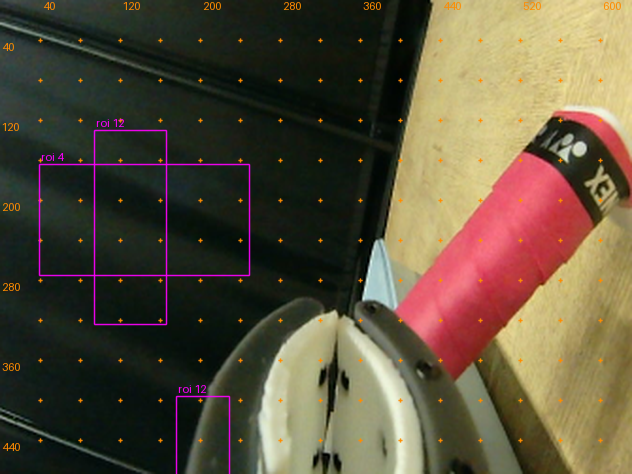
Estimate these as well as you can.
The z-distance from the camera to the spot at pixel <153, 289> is 0.701 m.
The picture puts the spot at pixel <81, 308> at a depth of 0.721 m.
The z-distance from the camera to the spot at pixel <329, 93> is 0.691 m.
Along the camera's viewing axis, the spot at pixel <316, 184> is 0.689 m out.
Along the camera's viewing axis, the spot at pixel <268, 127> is 0.688 m out.
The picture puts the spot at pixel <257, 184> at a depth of 0.689 m.
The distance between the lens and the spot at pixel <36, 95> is 0.689 m.
